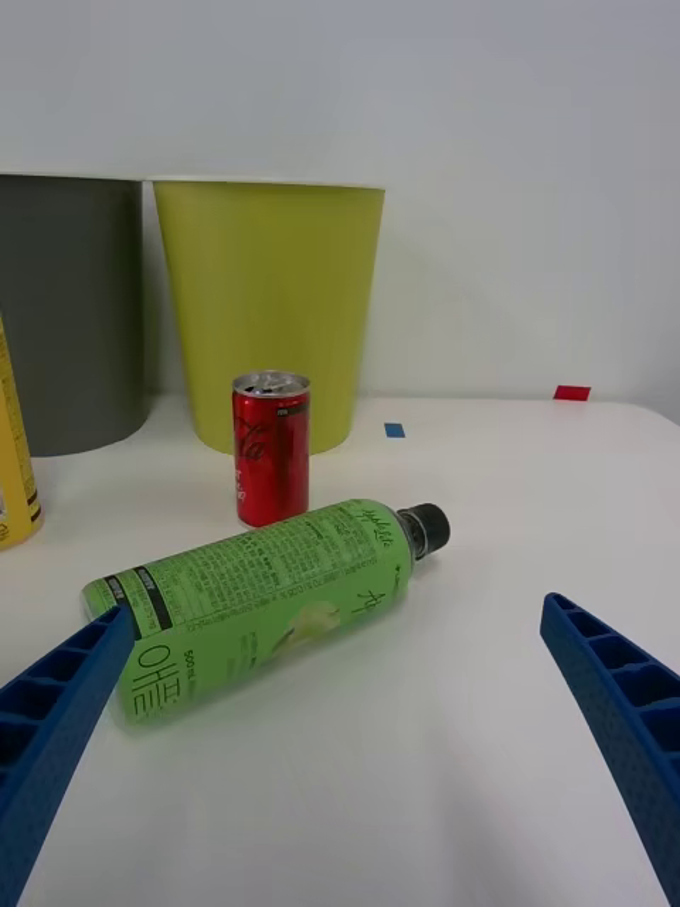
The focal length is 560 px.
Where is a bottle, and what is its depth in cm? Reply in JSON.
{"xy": [199, 621], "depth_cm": 23.6}
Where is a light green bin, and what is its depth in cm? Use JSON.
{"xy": [241, 278], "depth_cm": 42.3}
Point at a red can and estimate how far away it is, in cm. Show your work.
Position in the image: (269, 420)
Edge pixels: (234, 449), (308, 449)
Size in pixels = 308 - 234 = 74 px
Real size ≈ 5.0 cm
Depth = focal length · real size / size in pixels = 560 · 5.0 / 74 = 37.8 cm
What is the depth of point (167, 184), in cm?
41.0
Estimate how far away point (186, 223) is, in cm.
41.7
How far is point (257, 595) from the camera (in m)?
0.252
